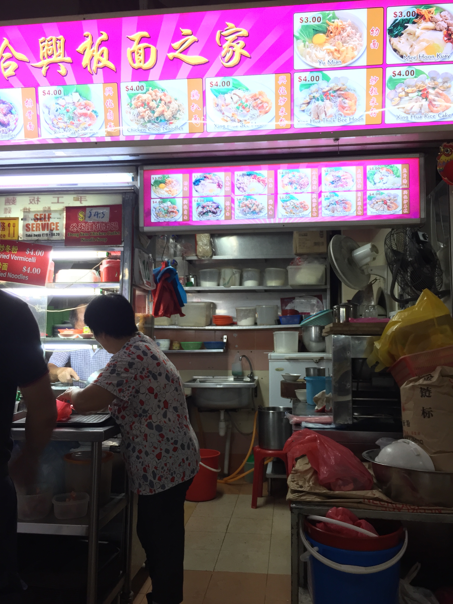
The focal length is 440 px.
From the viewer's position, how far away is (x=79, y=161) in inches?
117

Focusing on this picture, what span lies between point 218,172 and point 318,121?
0.76 meters

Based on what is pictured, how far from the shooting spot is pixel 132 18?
2398 mm

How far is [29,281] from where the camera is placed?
3.22 meters

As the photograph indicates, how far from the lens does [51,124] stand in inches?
102

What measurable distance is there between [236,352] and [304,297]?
3.81 ft

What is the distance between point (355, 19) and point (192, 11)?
857mm

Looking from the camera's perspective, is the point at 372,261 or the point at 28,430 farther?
the point at 372,261

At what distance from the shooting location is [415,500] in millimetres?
1682

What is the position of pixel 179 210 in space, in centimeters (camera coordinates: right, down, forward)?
(-31, -61, 292)

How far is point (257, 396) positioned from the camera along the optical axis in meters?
5.78

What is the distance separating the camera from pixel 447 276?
260cm

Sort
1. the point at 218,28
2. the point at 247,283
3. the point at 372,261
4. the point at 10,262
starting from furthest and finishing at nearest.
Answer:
the point at 247,283 > the point at 372,261 > the point at 10,262 > the point at 218,28

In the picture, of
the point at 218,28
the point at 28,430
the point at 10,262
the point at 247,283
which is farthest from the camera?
the point at 247,283

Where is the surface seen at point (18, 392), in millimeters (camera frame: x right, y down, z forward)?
(-1346, 588, 2863)

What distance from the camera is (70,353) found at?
3.52 meters

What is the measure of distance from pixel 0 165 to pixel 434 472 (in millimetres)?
3215

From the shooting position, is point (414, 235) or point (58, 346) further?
point (58, 346)

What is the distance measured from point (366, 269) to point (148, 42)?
2.16m

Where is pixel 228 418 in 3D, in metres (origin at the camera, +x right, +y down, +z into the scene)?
(0.03, 1.53, 5.79)

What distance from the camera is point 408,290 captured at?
9.27ft

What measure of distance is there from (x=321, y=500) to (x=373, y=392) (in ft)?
3.03

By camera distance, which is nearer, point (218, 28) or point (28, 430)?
point (28, 430)
